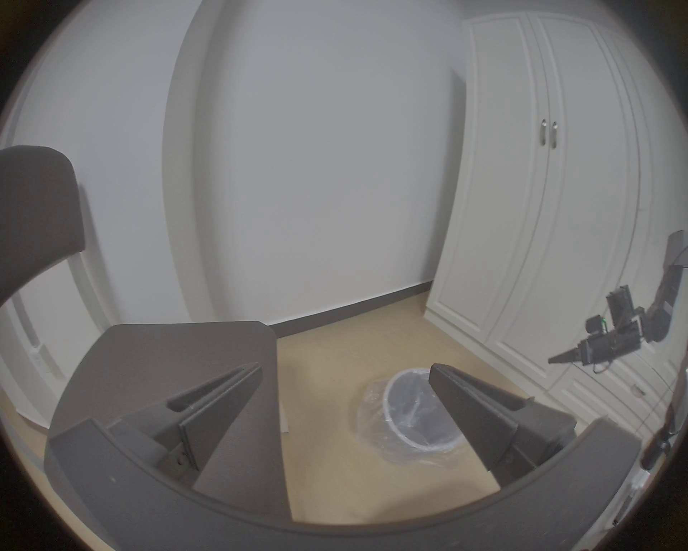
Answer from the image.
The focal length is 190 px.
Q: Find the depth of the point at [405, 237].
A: ~102.0 cm
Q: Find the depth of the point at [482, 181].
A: ~64.9 cm
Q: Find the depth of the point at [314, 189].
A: ~64.8 cm
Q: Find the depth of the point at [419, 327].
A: ~100.6 cm
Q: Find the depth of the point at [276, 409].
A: ~17.8 cm
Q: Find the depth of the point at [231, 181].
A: ~49.2 cm
